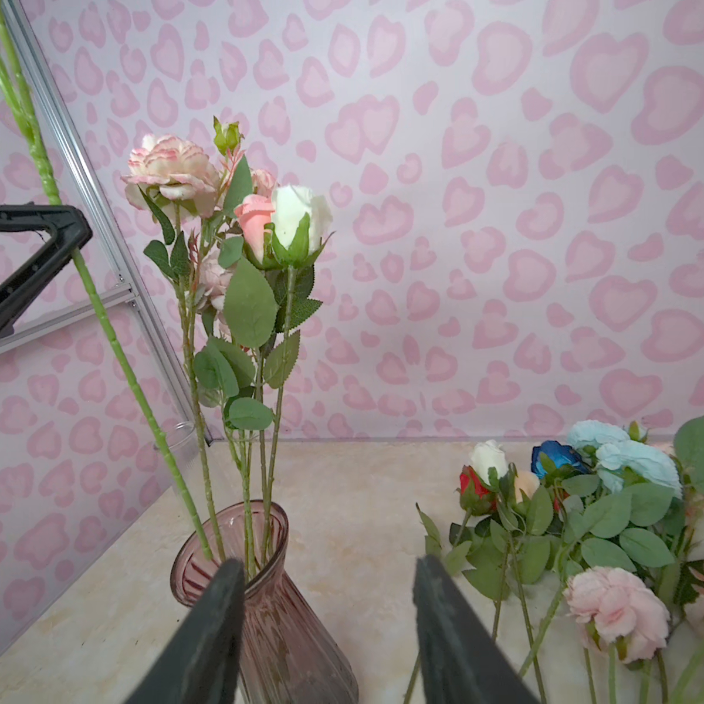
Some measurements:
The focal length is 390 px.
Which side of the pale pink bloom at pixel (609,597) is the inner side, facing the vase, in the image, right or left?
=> left
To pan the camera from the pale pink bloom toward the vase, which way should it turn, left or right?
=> left
